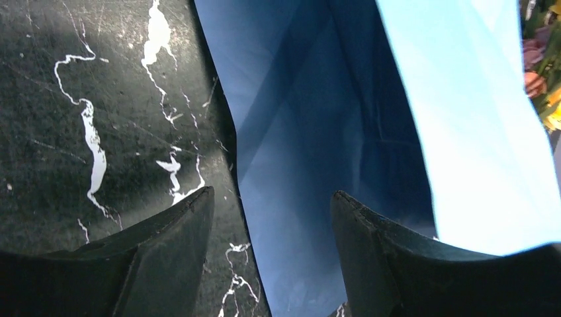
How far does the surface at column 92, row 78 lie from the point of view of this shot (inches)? 5.3in
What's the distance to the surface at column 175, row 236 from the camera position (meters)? 0.095m
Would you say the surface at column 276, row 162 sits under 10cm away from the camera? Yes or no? no
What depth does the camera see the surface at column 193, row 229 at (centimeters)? 11.4cm
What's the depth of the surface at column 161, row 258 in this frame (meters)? 0.083m
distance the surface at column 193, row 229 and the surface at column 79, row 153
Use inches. 3.0in
